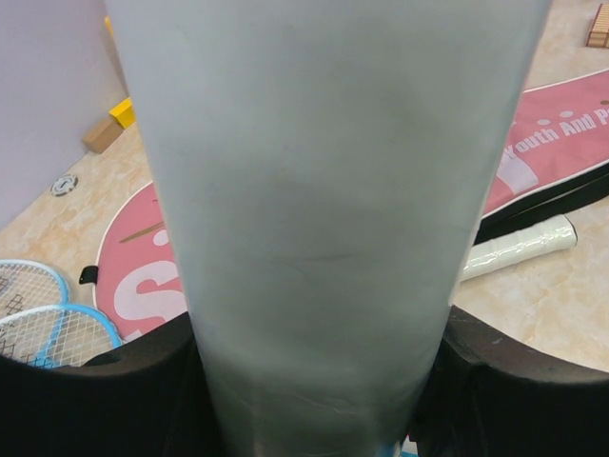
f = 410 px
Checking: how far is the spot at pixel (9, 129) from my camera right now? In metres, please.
0.553
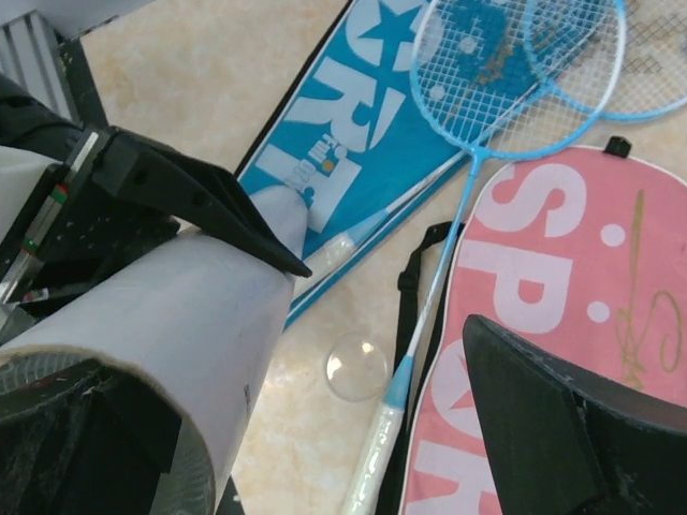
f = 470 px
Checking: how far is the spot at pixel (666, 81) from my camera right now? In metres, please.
0.466
